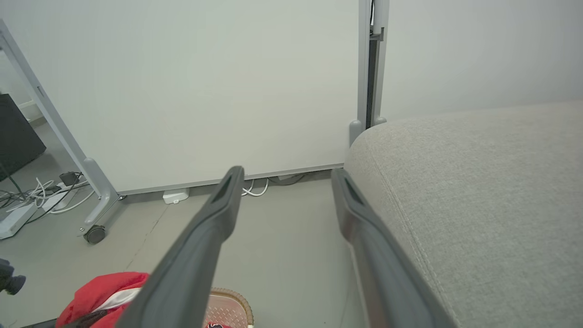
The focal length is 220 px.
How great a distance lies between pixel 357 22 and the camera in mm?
579

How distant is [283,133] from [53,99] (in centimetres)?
73.5

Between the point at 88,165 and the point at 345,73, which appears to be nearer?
the point at 345,73

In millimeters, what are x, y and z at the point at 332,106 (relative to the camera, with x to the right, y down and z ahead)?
(136, -179, 703)

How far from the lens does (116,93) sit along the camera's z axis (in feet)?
2.171

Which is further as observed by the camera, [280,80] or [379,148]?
[280,80]

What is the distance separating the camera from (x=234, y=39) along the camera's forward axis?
59.4 cm

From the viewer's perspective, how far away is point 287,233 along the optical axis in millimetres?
688

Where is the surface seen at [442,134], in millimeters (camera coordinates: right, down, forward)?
(249, -46, 356)

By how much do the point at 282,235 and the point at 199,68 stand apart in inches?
21.65

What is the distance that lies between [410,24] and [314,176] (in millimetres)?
581

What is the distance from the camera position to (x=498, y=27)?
1.891 feet

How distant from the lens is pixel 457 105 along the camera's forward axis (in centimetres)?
70.6

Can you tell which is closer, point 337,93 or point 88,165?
point 337,93

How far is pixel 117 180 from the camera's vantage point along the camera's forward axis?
83.8 centimetres

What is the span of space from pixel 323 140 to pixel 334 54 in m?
0.270

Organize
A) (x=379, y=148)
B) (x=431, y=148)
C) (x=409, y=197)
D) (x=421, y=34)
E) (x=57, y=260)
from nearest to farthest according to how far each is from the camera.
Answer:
(x=409, y=197) → (x=431, y=148) → (x=379, y=148) → (x=421, y=34) → (x=57, y=260)

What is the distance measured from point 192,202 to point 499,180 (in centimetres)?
89.3

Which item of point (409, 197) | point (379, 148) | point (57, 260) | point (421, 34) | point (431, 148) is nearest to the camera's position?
point (409, 197)

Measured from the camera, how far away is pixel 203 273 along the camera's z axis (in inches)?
2.59

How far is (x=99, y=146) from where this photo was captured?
29.78 inches

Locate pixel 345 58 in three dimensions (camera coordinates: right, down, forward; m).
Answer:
(0.158, -0.296, 0.626)

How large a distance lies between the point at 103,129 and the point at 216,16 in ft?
1.753
